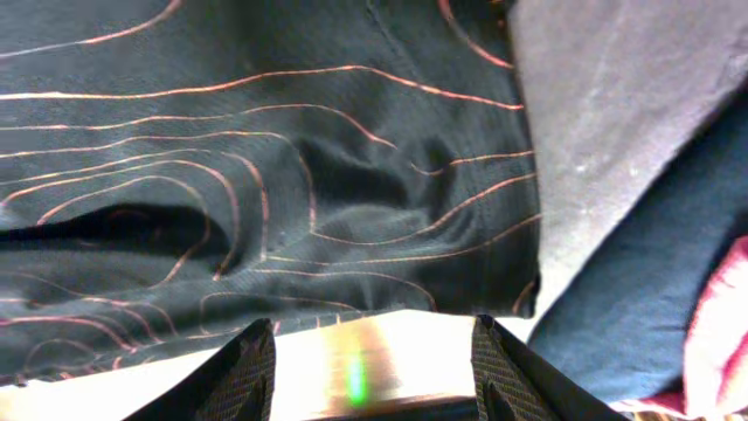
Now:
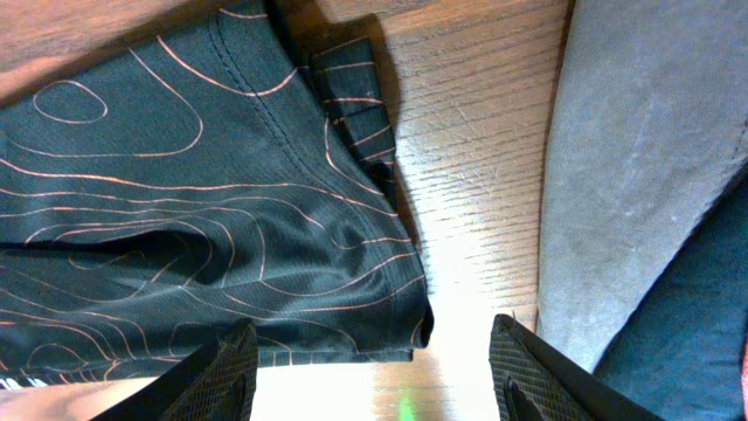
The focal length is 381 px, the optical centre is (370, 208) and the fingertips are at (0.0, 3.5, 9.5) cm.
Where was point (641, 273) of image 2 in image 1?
[590, 234]
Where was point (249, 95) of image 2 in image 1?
out of view
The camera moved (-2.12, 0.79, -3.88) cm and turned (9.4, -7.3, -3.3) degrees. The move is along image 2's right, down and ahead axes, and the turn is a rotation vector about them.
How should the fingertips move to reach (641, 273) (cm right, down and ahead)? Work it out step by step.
Same point in image 1: (590, 234)
Lens distortion: small
Without the rotation = (590, 234) rotated by (-9.4, 7.3, 3.3) degrees = (664, 319)
Disparity in y = 319 - 273 = 46 px
Pixels from centre = 319 - 208 = 111 px
Depth = (focal length * move down - pixels from centre * move ahead) / disparity = (381 * 0.79 - 111 * (-3.88)) / 46 = (300.99 - (-430.68)) / 46 = 731.67 / 46 = 15.9 cm
Right of the camera ≈ 11.5 cm
Down from the camera ≈ 2.7 cm
From the fingertips = (right, down, depth) - fingertips = (11.5, 2.7, 15.9) - (0.0, 3.5, 9.5) = (11.5, -0.8, 6.4) cm
Would closing now pinch that exact spot? no
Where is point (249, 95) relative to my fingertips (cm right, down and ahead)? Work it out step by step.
Same point in image 1: out of view, so can't triangulate
Depth by eye ≈ 11.1 cm
Right of the camera = (x - centre x) * depth / focal length = (249 - 370) * 11.1 / 381 = -3.5 cm
Down from the camera = (y - centre y) * depth / focal length = (95 - 208) * 11.1 / 381 = -3.3 cm
From the fingertips = (right, down, depth) - fingertips = (-3.5, -3.3, 11.1) - (0.0, 3.5, 9.5) = (-3.5, -6.8, 1.6) cm
Would closing now pinch that exact spot? no
